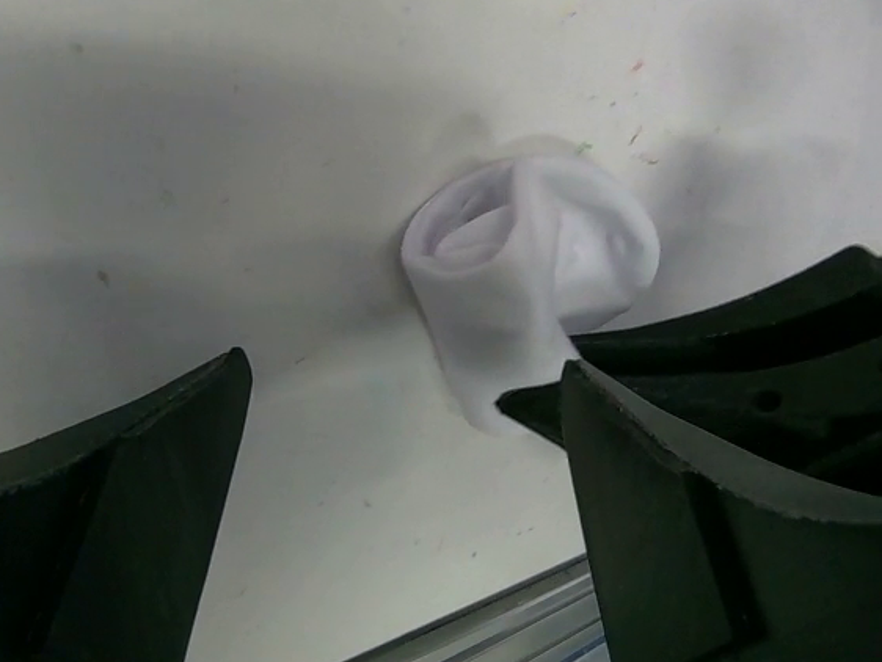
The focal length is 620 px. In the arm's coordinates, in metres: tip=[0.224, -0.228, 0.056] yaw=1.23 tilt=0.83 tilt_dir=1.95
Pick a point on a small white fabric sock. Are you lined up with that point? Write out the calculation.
Small white fabric sock: at (529, 250)
Spot straight below the gripper: (310, 311)
Gap right in the picture ≈ 0.054 m
Gap up in the picture ≈ 0.018 m
Picture right, in the arm's axes = (cos(yaw), sin(yaw)) = (cos(1.23), sin(1.23)) = (0.334, 0.942)
Picture up, in the arm's axes = (-sin(yaw), cos(yaw)) = (-0.942, 0.334)
Move = gap right × picture right + gap up × picture up = 0.054 × (0.334, 0.942) + 0.018 × (-0.942, 0.334) = (0.001, 0.057) m
New position = tip + move = (0.224, -0.228) + (0.001, 0.057) = (0.225, -0.171) m
Length of the move = √(0.001² + 0.057²) = 0.057 m
Lined up (within 0.02 m)? 0.057 ≥ 0.02, so no
